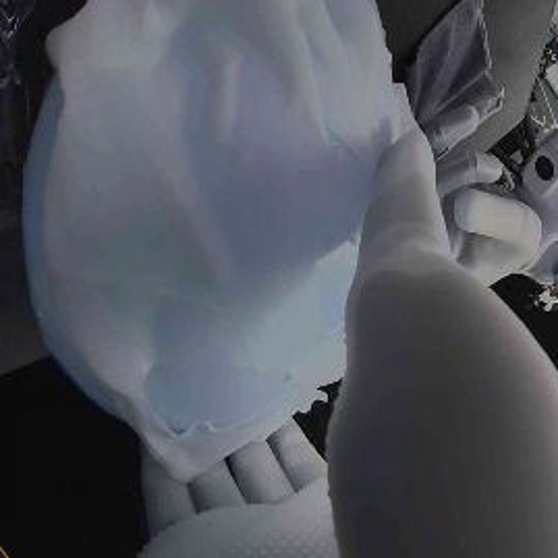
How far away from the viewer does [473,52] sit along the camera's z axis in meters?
0.23

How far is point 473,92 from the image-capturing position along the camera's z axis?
0.938 ft

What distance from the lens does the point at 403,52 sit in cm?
21.9

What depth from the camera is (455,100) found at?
295 millimetres

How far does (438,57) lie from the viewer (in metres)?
0.23
